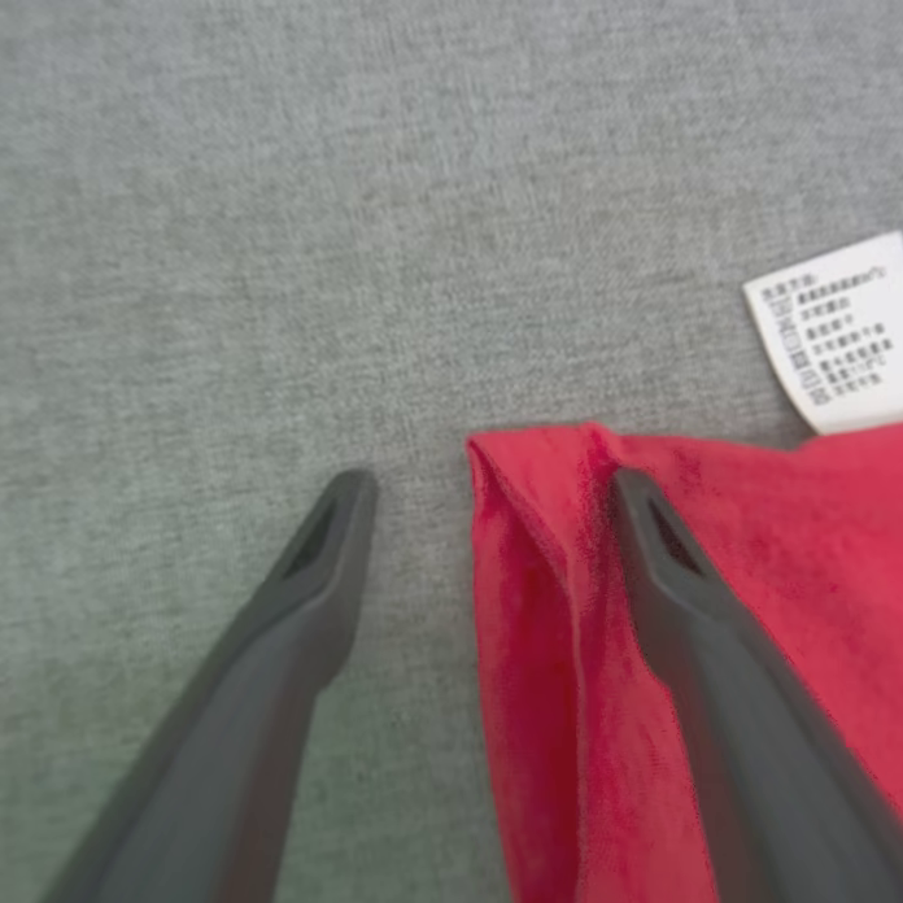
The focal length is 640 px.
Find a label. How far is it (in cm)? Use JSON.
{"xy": [833, 313], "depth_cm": 10.1}
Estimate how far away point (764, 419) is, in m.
0.10
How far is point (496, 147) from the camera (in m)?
0.10
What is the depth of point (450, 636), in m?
0.10
